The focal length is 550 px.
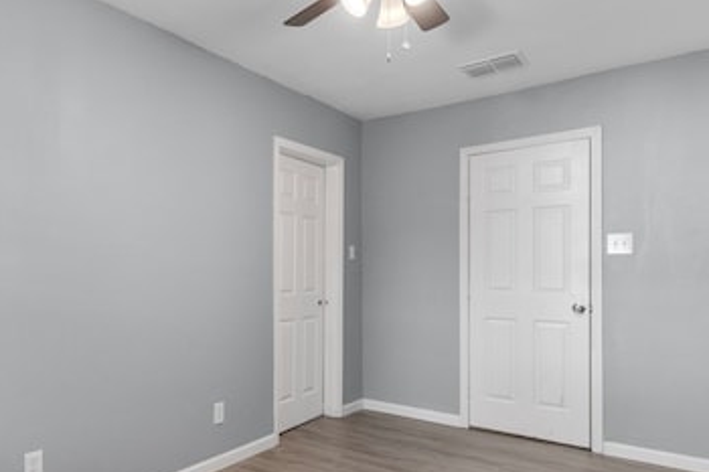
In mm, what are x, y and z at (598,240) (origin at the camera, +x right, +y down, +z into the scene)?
(1587, 44, 4078)

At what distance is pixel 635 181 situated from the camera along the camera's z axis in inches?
158

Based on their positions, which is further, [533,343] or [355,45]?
[533,343]

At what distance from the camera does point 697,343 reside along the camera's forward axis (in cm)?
378

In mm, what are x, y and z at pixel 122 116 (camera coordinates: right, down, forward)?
(-1215, -621, 2705)

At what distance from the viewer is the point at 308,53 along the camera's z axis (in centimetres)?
348

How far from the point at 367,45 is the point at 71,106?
1.77 m

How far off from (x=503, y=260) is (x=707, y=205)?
123cm

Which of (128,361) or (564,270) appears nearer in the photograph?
(128,361)

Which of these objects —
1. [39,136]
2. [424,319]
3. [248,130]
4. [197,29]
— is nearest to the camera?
[39,136]

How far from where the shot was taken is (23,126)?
2.21 meters

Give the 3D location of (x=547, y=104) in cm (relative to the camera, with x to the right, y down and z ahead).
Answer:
(132, -93, 430)

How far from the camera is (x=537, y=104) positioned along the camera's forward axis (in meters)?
4.33

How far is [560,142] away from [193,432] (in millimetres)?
3200

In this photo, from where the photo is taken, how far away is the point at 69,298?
2.37m

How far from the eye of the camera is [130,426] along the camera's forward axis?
264 cm

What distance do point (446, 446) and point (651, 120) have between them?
2529 millimetres

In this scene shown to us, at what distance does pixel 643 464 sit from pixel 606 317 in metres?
0.95

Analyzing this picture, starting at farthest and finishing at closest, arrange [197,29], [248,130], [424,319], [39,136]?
[424,319], [248,130], [197,29], [39,136]

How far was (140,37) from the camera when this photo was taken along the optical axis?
2.83 meters

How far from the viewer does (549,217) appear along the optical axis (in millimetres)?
4265

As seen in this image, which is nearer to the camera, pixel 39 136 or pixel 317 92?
pixel 39 136

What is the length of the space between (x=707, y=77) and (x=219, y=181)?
10.00 feet
